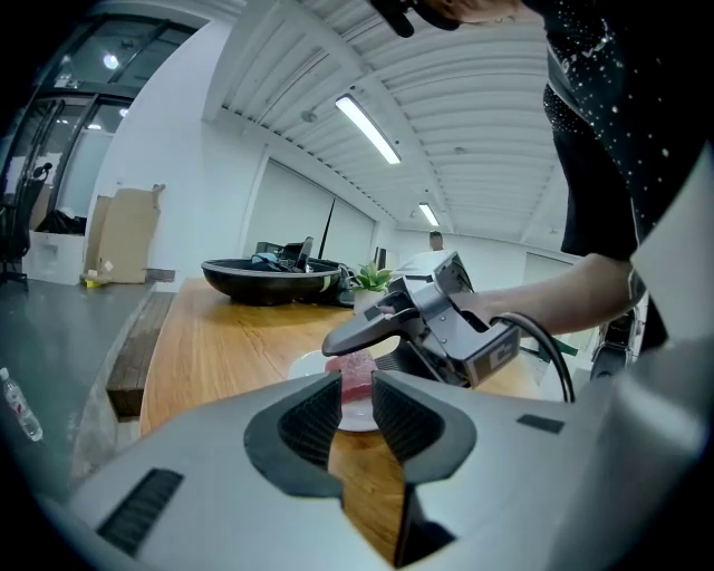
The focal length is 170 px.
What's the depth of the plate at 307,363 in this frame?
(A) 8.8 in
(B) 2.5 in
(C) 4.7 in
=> (A)
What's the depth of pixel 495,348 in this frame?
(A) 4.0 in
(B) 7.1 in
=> (A)
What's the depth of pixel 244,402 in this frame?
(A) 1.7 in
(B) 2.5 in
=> (B)
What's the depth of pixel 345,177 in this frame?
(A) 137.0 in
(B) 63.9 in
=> (A)
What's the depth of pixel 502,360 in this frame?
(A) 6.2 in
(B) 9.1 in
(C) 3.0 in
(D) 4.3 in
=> (D)
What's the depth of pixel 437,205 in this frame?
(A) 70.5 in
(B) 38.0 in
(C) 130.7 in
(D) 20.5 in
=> (C)
